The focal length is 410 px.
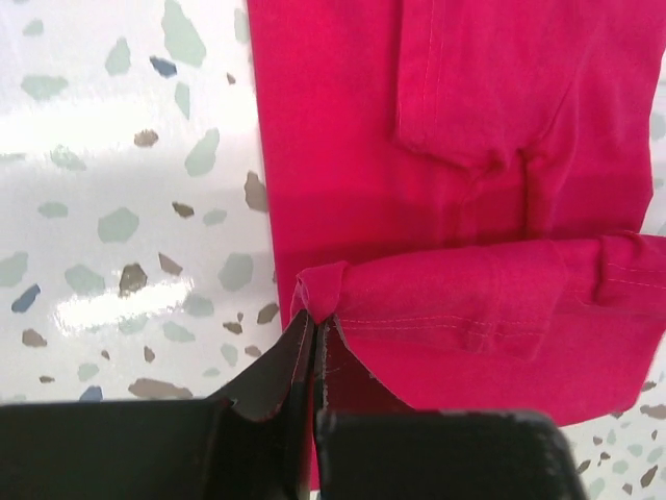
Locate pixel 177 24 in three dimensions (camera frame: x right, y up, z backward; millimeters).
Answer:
(-70, 98, -173)

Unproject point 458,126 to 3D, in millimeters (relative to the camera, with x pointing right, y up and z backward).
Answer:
(55, 59, -188)

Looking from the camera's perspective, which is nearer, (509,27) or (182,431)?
(182,431)

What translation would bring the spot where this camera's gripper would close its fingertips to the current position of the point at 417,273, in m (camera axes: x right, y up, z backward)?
(0.039, 0.016, -0.013)

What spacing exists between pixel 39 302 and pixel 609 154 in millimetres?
305

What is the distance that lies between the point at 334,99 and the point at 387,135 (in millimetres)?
31

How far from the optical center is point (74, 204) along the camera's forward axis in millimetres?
181

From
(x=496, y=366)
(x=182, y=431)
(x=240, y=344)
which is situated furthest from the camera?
(x=496, y=366)

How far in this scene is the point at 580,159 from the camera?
22.4 centimetres

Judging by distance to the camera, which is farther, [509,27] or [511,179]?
[511,179]

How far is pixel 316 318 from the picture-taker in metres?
0.136

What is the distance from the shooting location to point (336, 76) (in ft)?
0.610

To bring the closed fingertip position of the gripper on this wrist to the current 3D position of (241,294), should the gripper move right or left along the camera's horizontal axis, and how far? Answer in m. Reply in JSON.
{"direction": "left", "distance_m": 0.042}

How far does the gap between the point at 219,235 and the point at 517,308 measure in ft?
0.459

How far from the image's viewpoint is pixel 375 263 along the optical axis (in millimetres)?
164

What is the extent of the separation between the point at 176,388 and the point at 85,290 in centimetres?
6.7

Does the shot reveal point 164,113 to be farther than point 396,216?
No

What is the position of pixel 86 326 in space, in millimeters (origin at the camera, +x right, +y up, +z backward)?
(-123, -35, -195)

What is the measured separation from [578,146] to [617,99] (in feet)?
0.107

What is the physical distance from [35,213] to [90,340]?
64 mm

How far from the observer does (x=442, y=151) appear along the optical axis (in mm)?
190

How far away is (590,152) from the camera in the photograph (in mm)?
224

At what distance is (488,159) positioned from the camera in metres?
0.197

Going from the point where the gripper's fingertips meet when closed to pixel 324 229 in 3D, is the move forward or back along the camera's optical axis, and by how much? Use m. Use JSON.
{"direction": "forward", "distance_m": 0.056}

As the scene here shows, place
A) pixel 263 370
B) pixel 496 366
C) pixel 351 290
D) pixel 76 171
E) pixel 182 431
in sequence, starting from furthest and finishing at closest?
pixel 496 366 > pixel 76 171 > pixel 351 290 > pixel 263 370 > pixel 182 431

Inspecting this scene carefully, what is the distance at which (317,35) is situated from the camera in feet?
0.591

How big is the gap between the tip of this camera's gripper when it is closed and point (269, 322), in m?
0.074
